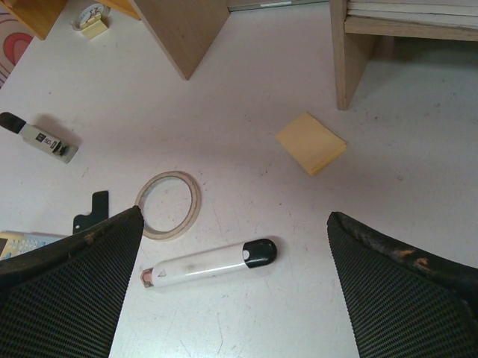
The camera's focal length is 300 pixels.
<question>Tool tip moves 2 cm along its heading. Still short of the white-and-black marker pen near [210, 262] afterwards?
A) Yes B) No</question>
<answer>A)</answer>
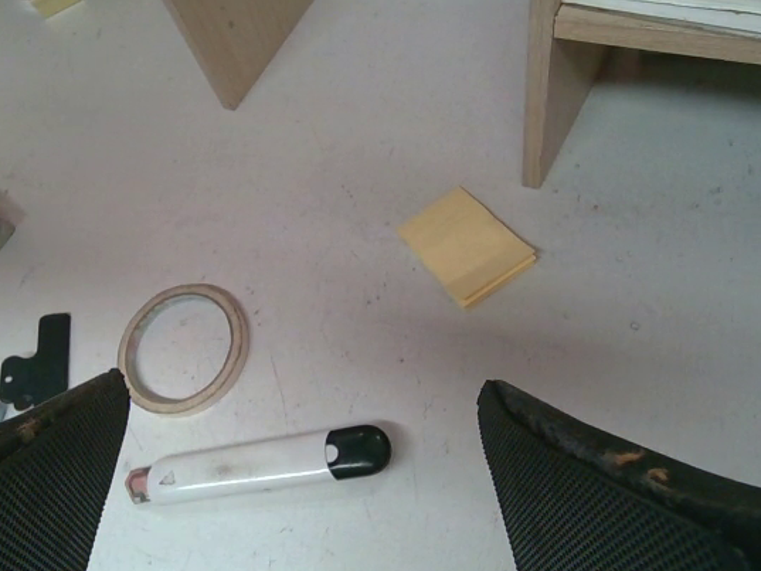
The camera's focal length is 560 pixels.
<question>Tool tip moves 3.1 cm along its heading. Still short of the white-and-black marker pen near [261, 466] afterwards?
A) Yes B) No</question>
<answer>A)</answer>
